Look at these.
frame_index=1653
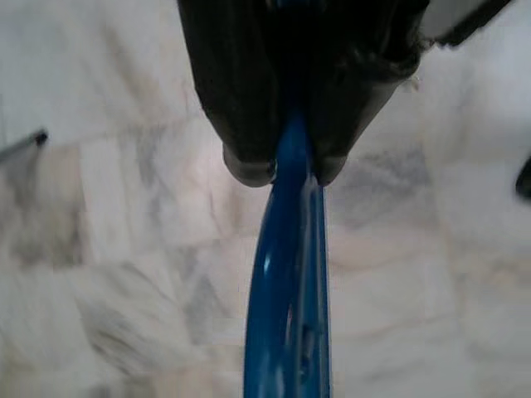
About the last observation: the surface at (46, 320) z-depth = 88.8 centimeters
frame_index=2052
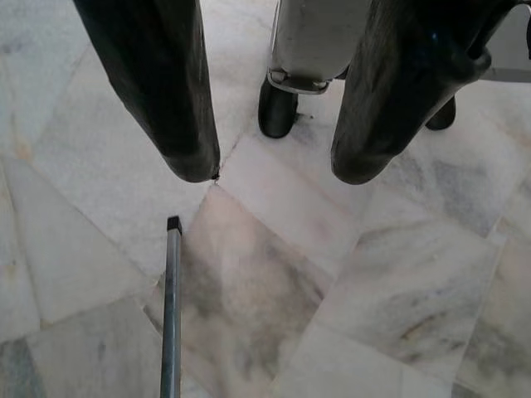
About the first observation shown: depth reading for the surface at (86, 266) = 82.3 centimeters
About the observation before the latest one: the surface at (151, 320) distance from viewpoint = 81.2 centimeters
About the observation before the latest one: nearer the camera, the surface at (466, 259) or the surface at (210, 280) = the surface at (466, 259)
